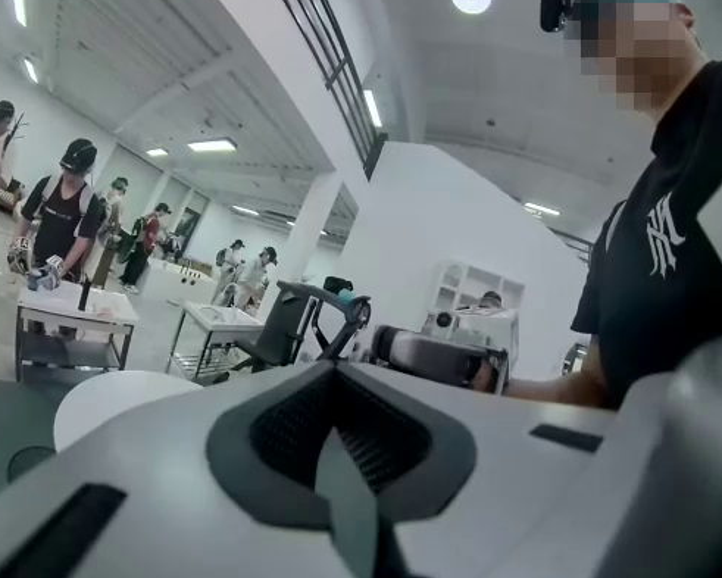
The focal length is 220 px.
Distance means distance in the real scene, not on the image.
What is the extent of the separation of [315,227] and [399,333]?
2325mm

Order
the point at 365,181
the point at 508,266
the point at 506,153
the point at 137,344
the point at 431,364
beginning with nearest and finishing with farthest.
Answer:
the point at 431,364, the point at 137,344, the point at 508,266, the point at 365,181, the point at 506,153

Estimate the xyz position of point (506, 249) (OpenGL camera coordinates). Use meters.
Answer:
(1.802, 0.440, -2.498)

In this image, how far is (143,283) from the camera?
8.785 feet

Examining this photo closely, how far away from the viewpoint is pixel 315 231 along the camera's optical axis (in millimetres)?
2330

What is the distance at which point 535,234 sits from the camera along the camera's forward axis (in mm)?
2433

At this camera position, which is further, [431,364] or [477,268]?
[477,268]

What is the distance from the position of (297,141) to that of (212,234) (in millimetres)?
4047

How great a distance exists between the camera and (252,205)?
455.7cm

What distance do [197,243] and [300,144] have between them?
4097 mm

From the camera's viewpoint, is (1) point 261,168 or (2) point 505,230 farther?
(1) point 261,168

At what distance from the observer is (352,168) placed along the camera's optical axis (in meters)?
2.528

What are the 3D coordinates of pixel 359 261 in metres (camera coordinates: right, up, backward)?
(-0.016, 0.376, -2.982)

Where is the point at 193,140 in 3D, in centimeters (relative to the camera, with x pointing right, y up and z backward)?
(-292.9, 257.3, -270.3)

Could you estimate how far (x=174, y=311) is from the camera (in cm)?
303.2

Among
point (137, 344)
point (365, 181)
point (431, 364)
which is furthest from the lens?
point (365, 181)

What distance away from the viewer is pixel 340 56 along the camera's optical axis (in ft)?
5.472

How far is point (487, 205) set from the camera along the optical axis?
262.7 cm

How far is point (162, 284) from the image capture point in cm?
294.9

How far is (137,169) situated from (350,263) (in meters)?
5.681

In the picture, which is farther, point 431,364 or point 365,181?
point 365,181

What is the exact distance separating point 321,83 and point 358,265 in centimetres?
216.1

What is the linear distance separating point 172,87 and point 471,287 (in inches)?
159.70
